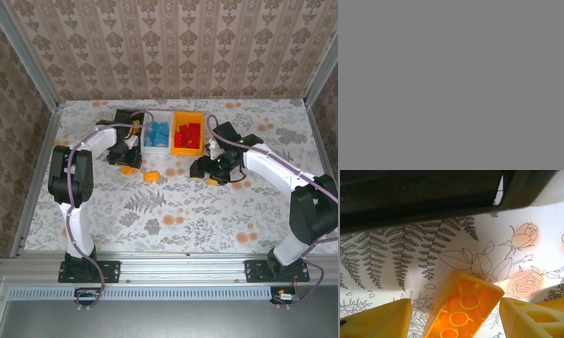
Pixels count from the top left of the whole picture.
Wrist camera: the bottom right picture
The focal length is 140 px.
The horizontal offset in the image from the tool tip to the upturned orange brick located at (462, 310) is 0.4 cm to the right.
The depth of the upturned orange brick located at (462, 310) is 8.8 cm.
